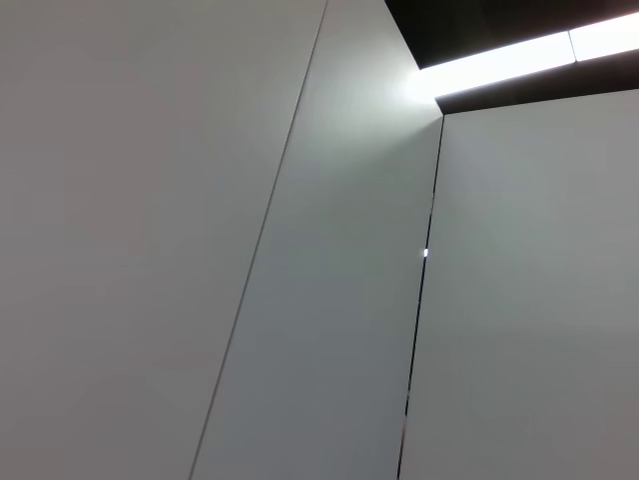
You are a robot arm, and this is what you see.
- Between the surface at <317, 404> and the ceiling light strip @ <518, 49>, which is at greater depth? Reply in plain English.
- The ceiling light strip @ <518, 49>, I'd say.
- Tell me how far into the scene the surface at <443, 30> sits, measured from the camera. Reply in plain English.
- 2.62 metres from the camera.
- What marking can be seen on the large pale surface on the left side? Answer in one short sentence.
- A thin, dark, straight line runs down it at a slant.
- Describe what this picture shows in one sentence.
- It is a tilted upward view of plain pale grey panels meeting at a corner, with a bright white strip of light against a dark area at the top right.
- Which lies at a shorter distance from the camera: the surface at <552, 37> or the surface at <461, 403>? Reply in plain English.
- The surface at <461, 403>, by the look of it.
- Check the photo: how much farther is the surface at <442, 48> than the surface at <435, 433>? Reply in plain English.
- I'd say 1.84 metres.
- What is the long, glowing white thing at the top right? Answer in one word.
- Light
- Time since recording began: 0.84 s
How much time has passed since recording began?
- 0.84 s
